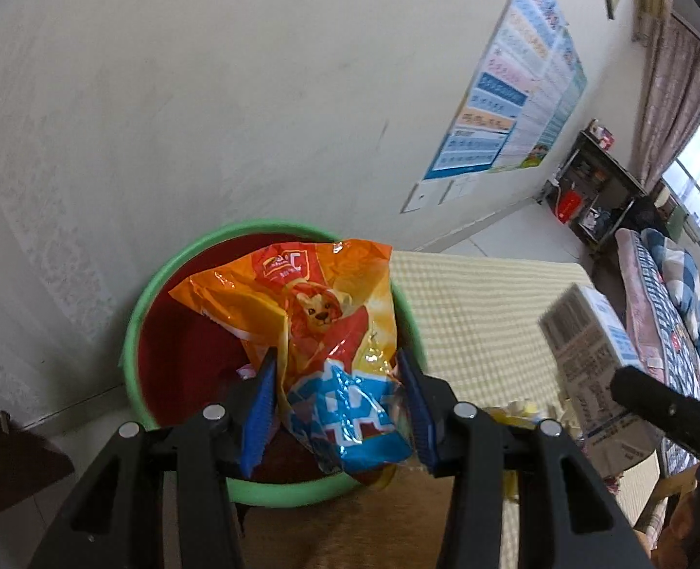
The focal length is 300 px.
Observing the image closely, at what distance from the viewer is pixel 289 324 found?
109 millimetres

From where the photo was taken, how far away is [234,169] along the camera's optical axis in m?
0.311

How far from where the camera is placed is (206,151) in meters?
0.269

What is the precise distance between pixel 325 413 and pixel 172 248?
341mm

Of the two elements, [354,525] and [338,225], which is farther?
[338,225]

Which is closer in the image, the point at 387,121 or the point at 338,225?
the point at 387,121

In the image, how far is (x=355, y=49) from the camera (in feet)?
0.886

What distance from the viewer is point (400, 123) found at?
43.0 centimetres

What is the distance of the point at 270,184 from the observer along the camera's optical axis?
0.367 m

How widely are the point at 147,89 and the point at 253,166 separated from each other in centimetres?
16.8

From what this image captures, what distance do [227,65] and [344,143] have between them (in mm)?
215

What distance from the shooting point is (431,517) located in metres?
0.130

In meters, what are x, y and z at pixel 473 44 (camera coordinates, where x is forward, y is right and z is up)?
(0.354, 0.216, 0.407)

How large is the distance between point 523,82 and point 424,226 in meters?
0.517

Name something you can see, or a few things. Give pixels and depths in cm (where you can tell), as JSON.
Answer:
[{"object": "bed", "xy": [673, 285]}, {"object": "carton", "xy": [591, 363]}, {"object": "shelf", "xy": [586, 188], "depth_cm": 177.0}]

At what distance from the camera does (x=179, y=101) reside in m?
0.204

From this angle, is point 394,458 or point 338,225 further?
point 338,225

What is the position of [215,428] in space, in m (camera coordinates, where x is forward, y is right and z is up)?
(0.068, -0.036, -0.039)
